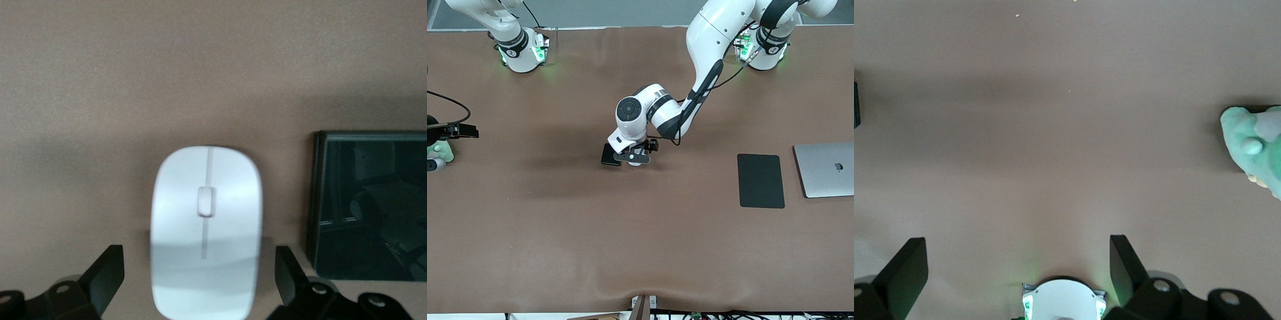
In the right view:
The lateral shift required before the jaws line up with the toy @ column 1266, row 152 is 30.8 cm right.
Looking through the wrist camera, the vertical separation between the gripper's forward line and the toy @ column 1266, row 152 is 0.1 cm up.
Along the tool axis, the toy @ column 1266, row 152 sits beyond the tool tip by 23.5 cm.
